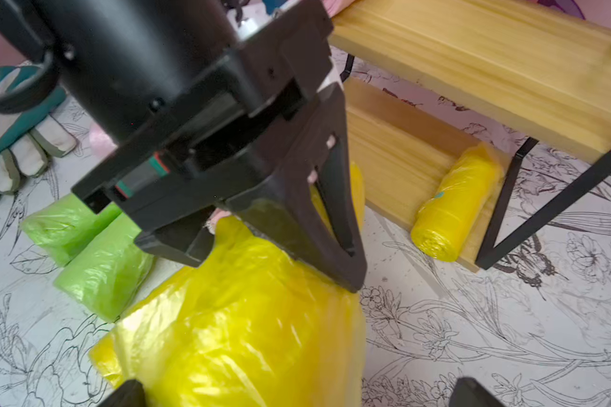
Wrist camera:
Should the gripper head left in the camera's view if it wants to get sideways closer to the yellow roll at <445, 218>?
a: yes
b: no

b

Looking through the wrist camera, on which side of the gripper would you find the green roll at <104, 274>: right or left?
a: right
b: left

b

